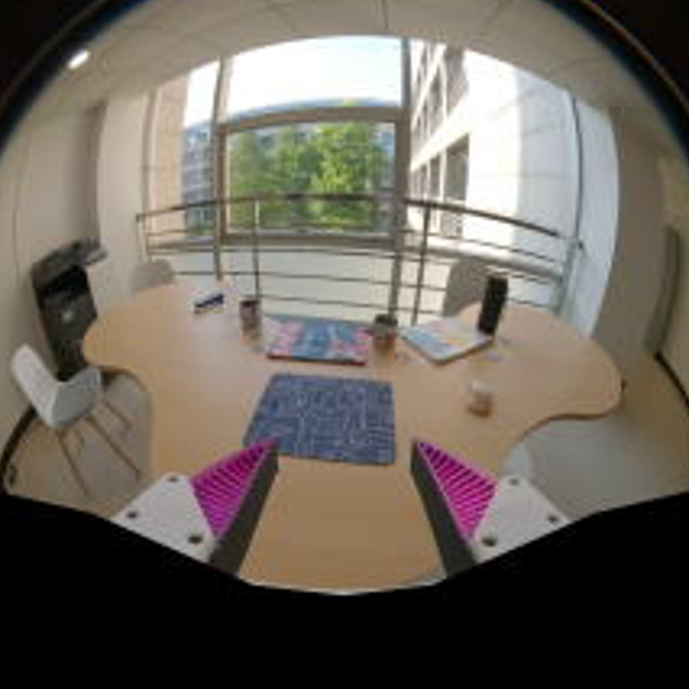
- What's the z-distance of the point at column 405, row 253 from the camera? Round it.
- The depth of the point at column 405, row 253 is 2.0 m.
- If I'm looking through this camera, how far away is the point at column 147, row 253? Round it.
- Relative to the camera, the point at column 147, row 253 sits at a depth of 2.3 m.
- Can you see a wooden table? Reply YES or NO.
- YES
